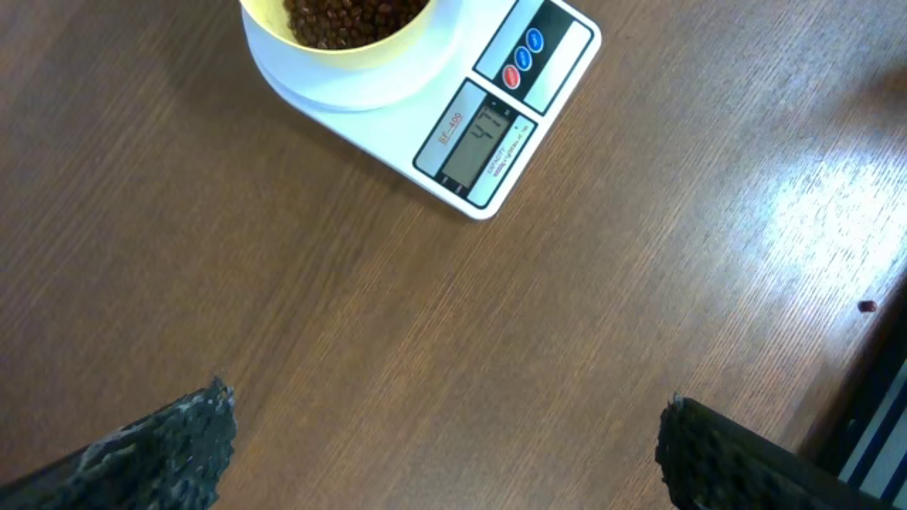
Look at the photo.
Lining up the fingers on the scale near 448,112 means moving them 0.3 centimeters to the left and 2.5 centimeters up.
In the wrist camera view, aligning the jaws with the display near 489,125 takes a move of 2.3 centimeters to the right and 1.8 centimeters up.
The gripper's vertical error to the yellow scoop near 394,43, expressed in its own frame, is 6.7 centimeters up.
